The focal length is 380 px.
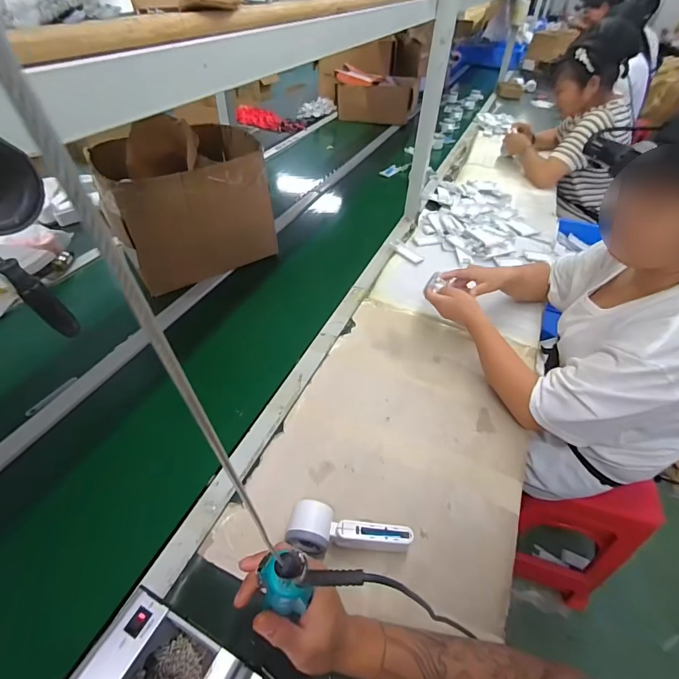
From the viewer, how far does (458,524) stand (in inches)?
22.14

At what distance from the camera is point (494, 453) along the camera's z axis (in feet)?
2.108

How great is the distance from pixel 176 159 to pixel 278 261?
334 mm

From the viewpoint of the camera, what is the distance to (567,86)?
134.6cm

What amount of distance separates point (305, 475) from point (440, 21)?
103.2 cm

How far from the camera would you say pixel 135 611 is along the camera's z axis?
350 mm

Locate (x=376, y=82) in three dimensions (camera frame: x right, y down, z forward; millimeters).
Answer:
(190, -1317, 1941)

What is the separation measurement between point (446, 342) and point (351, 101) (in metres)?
1.682

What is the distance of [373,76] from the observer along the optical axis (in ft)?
6.471

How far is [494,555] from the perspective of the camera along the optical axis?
0.536 metres

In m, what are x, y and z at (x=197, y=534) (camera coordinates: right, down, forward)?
(-0.201, 0.275, 0.534)

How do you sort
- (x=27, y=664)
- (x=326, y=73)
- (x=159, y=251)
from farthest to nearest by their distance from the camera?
(x=326, y=73) > (x=159, y=251) > (x=27, y=664)

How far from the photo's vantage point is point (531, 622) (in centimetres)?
111.6

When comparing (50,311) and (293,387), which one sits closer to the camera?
(50,311)

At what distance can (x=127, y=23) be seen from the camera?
26.0cm

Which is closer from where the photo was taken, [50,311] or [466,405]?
[50,311]

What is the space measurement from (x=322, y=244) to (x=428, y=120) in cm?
43.6

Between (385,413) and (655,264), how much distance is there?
46.1 centimetres

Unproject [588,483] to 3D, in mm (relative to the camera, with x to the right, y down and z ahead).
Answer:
(497, 287, 754)

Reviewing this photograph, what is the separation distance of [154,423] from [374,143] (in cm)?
159.2

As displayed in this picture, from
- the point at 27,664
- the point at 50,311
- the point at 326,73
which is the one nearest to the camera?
the point at 50,311

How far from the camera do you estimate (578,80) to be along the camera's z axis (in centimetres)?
131.9

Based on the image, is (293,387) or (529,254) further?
(529,254)
